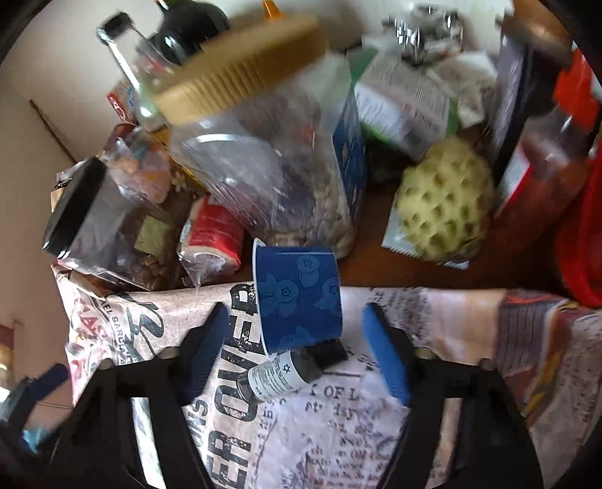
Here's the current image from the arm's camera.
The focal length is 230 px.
- sensor-to-printed cloth near [339, 433] distance: 5 inches
- sensor-to-point at [470, 191] distance: 4 inches
- distance camera to the point at [202, 358]: 3 inches
- sensor-to-blue cup near [299, 297] distance: 4 inches
